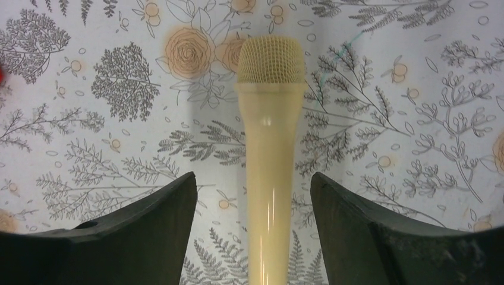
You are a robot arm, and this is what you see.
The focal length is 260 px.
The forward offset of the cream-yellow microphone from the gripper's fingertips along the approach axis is 4.2 cm.
